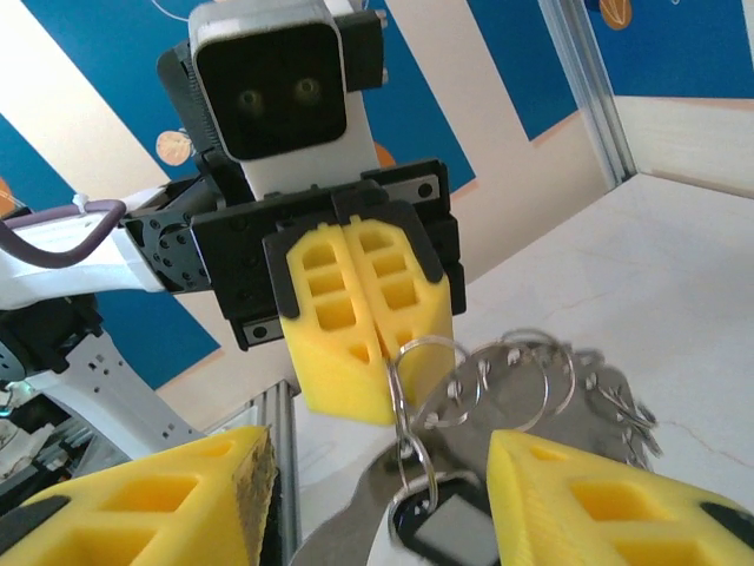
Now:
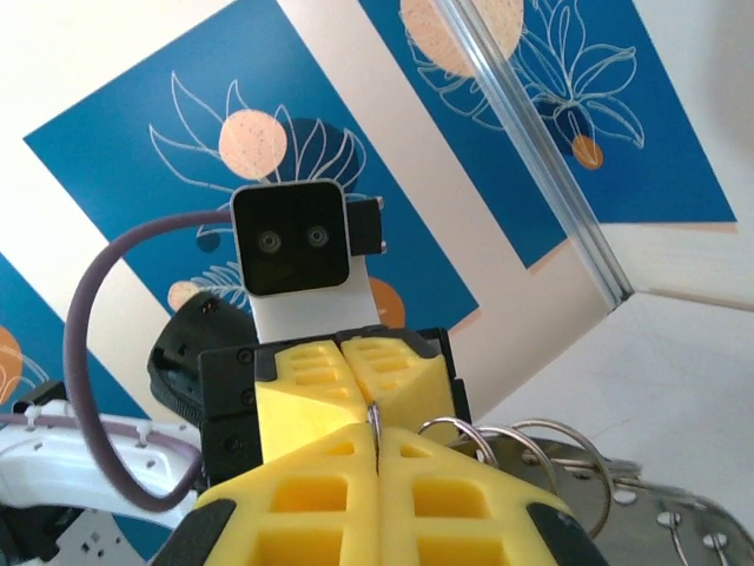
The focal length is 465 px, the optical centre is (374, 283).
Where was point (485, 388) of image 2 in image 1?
[475, 254]
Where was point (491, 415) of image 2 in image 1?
[478, 282]
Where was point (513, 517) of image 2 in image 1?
on the gripper
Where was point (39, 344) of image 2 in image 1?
[31, 190]
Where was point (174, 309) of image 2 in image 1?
[164, 160]
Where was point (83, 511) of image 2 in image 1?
[85, 340]
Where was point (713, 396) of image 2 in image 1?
[687, 277]
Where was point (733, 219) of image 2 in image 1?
[752, 96]
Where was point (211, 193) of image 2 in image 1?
hidden
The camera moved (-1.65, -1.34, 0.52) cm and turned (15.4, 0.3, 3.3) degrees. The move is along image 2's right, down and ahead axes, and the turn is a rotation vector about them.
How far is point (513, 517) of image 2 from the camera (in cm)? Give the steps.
Match in image 1: it moves with the camera, so can't triangulate
Depth by eye ≈ 6.0 cm
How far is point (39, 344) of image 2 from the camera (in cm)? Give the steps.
Match in image 1: (31, 190)
Lens distortion: small
With the camera's turn undone = (31, 190) rotated by (-15.4, -0.3, -3.3) degrees = (30, 336)
Disparity in x = 30 − 39 = -9 px, too small to triangulate
Depth by eye ≈ 66.9 cm
